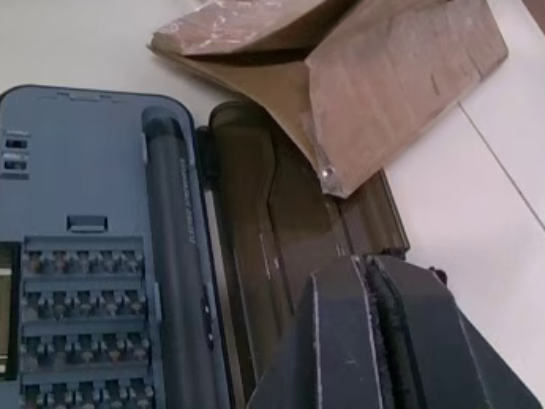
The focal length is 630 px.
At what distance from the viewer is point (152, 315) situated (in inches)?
8.42

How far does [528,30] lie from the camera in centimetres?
44.7

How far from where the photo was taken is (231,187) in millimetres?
265

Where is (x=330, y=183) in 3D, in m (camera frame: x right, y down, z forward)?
(0.025, -0.008, 0.264)

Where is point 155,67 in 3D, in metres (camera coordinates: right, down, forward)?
(-0.057, -0.067, 0.312)

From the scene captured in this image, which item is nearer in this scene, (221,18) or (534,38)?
(221,18)

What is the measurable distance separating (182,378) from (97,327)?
0.111 feet

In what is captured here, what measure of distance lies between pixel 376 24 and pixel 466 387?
25.5 centimetres

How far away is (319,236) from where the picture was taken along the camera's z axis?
26.5 centimetres

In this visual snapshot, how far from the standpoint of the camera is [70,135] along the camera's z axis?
0.821 ft

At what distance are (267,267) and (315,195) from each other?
0.146 ft

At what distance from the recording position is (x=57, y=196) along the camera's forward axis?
23.2cm

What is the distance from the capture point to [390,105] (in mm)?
304

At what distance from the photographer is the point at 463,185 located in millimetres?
331

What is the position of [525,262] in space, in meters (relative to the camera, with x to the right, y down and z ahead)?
(0.127, 0.030, 0.311)

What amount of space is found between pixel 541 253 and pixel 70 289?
23.3 centimetres

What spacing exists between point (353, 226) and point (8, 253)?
0.139 m

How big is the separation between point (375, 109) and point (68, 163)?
14.0 cm

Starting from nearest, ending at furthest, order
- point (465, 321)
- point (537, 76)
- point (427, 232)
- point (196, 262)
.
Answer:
point (465, 321) < point (196, 262) < point (427, 232) < point (537, 76)

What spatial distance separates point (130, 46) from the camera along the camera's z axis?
31.7cm

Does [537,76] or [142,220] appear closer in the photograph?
[142,220]

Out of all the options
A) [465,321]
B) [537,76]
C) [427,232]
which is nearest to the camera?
[465,321]

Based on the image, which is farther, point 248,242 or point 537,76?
point 537,76
